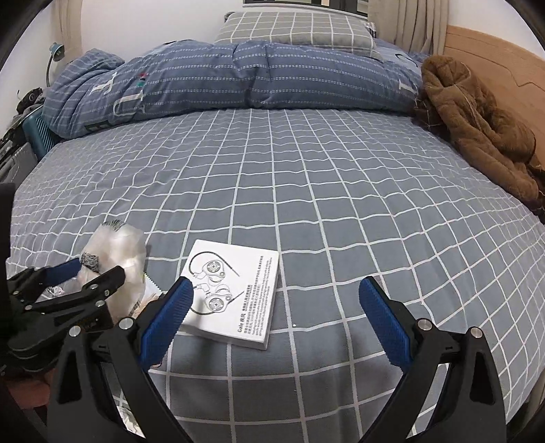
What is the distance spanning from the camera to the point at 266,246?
0.690ft

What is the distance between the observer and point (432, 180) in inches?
11.93

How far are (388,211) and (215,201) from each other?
224mm

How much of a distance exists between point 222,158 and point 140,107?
0.466 m

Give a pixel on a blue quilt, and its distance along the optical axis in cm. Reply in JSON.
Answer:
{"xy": [238, 73], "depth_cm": 48.1}

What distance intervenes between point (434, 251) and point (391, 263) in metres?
0.072

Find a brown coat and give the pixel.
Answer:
(479, 128)

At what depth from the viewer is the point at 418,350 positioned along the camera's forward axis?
51mm

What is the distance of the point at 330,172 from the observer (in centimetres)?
31.2

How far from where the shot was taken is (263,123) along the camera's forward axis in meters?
0.493

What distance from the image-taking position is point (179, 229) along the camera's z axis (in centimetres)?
22.5

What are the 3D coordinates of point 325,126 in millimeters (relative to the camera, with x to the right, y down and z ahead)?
(130, -235, 476)

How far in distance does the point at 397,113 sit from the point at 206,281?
860 mm

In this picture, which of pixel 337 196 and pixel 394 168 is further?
pixel 394 168

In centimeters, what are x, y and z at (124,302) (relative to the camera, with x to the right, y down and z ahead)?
(-12.9, 6.9, 14.1)

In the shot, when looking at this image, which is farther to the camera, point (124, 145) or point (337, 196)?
point (124, 145)

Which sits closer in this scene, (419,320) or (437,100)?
(419,320)

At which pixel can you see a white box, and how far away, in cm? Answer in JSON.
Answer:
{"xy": [235, 290], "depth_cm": 13.7}

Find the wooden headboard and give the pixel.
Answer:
(506, 55)

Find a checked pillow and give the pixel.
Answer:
(297, 28)

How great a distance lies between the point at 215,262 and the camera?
0.497 ft

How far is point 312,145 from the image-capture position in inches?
15.40
